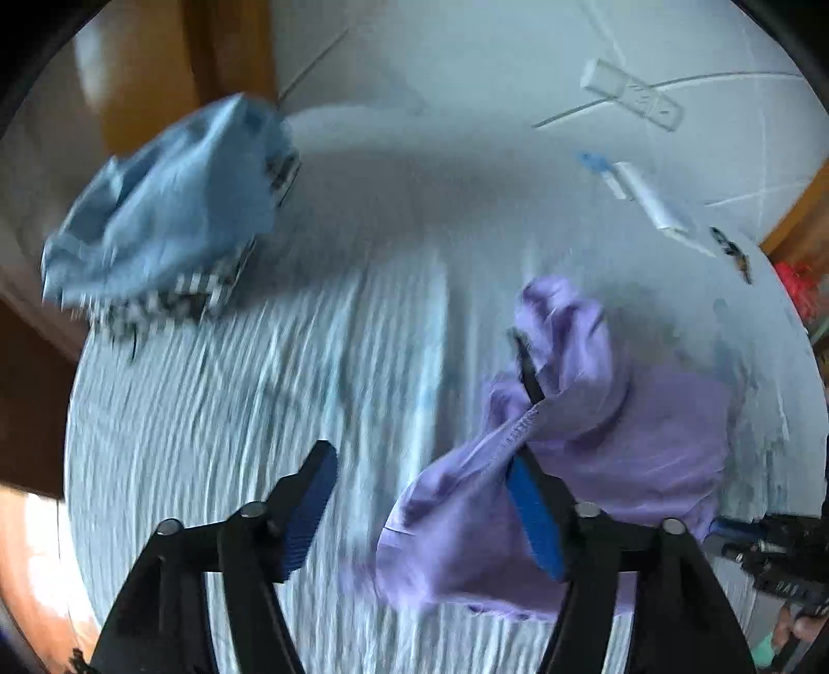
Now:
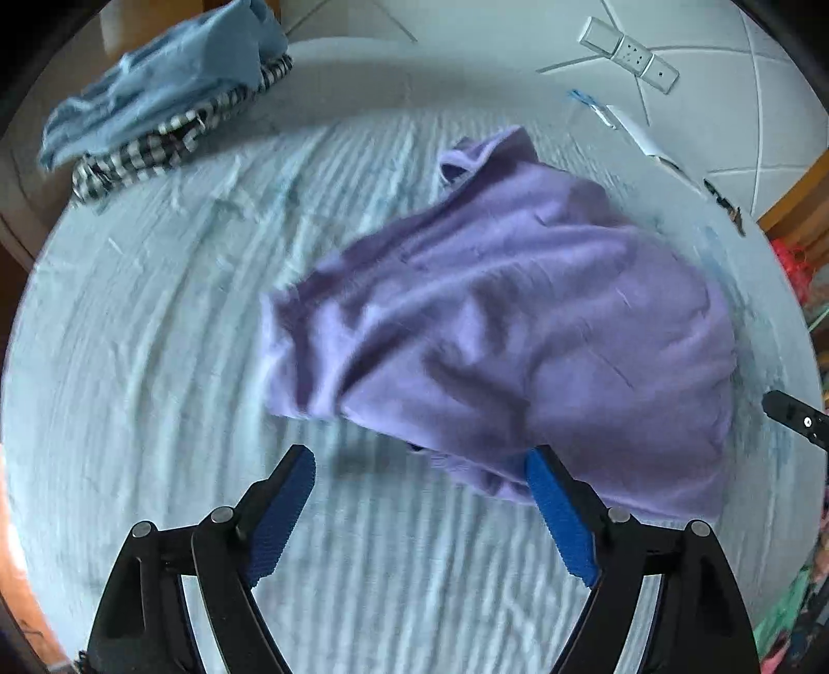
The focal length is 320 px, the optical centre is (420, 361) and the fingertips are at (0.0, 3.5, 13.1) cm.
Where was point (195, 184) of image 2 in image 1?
[234, 356]
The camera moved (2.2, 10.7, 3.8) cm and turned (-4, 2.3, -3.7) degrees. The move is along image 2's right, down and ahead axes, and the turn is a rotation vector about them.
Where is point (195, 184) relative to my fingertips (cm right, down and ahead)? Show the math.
Match in image 1: (234, 356)
Lens distortion: too large to triangulate
Depth by eye ≈ 17.1 cm
Right of the camera ≈ -17.3 cm
Down from the camera ≈ -13.6 cm
Offset = (right, down, depth) − fingertips = (-17.3, -13.6, 17.1) − (0.0, 3.5, 13.1) = (-17.3, -17.1, 4.0) cm
If I closed now, would that point be between the fingertips? no
